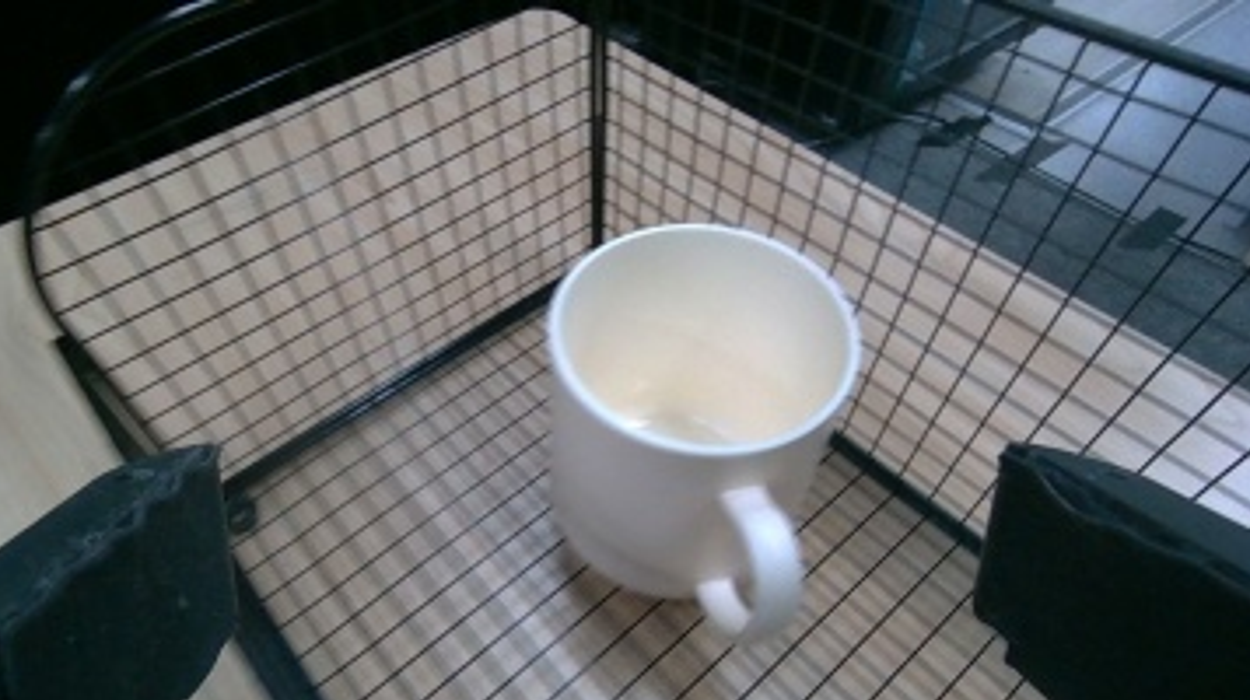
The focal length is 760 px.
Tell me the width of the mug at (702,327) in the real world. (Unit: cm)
About 6.8cm.

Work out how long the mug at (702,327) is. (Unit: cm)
About 11.1cm.

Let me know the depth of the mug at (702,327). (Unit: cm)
About 24.9cm.

